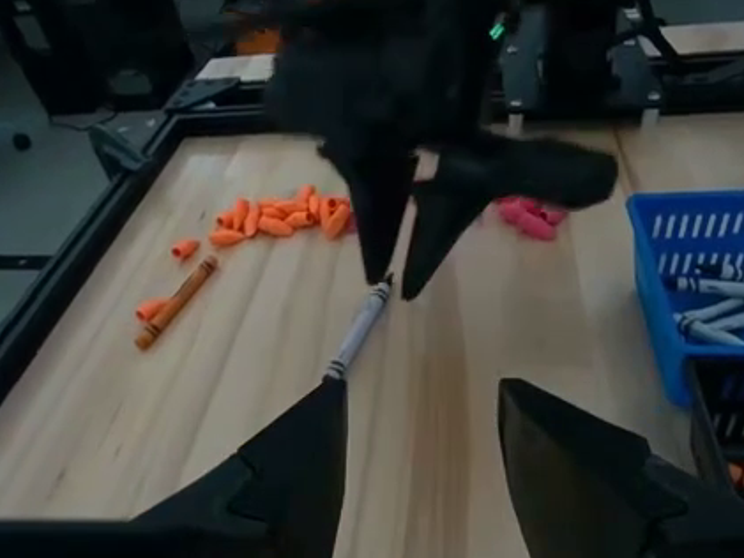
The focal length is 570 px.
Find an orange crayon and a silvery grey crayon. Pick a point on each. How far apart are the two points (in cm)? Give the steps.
Orange crayon: pixel (156, 327), depth ≈ 35.8 cm
Silvery grey crayon: pixel (345, 350), depth ≈ 32.9 cm
Difference across the image ≈ 12.1 cm
Depth difference = 35.8 − 32.9 = 2.9 cm
Distance = √(difference across the image² + depth difference²) = √(12.1² + 2.9²) = 12.4 cm
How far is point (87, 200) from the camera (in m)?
2.08
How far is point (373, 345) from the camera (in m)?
0.33
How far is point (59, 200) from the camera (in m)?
2.11
